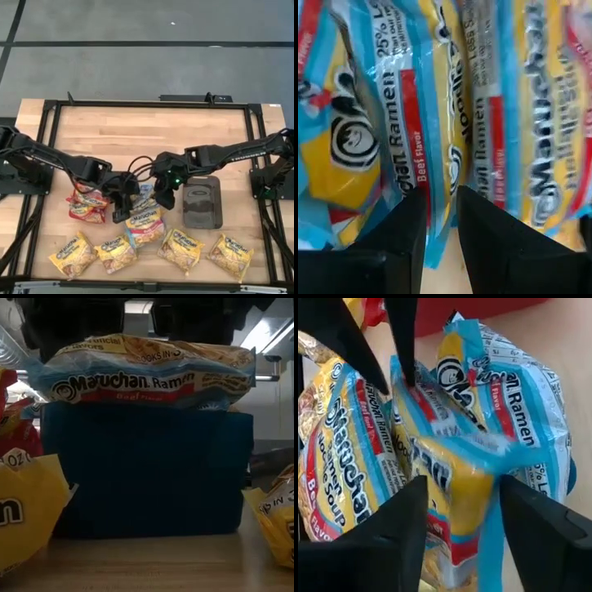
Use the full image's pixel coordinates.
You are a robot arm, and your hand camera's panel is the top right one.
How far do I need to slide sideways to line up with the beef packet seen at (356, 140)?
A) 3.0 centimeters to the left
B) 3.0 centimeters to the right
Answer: A
